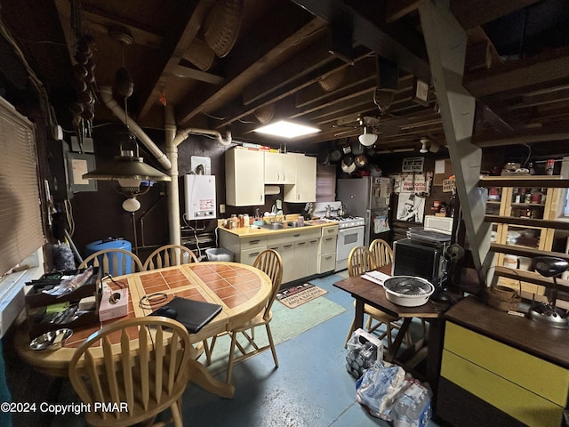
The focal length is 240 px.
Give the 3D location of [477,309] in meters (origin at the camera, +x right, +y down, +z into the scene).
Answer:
(1.24, 0.61, 1.52)

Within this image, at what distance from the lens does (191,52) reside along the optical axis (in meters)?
1.36

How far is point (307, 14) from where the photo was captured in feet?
3.45

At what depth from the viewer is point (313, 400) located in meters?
1.66

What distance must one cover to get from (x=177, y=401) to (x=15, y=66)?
226 centimetres

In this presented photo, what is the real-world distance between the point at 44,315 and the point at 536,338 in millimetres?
2518

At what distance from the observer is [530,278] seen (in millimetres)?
1464

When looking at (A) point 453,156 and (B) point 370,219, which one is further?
(B) point 370,219

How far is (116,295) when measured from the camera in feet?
4.74

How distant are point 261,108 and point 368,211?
111 inches

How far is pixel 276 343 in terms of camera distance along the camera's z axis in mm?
2225

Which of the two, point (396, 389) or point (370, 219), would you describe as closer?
point (396, 389)

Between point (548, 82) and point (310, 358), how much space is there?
238 cm

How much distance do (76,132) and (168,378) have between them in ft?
7.76

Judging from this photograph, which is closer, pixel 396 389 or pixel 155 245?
pixel 396 389

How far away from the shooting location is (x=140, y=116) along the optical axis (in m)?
2.55

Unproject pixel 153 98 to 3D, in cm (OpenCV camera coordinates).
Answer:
(-113, -99, 203)

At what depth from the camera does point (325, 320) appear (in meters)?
2.61

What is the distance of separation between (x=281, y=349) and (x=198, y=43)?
238cm

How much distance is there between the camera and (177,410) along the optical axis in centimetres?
123

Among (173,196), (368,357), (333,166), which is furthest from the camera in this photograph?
(333,166)

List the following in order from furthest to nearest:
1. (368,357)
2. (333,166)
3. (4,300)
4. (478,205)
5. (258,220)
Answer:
(333,166) > (258,220) > (368,357) > (478,205) > (4,300)

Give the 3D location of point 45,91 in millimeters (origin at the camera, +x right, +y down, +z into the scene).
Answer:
(-2084, -1067, 2068)
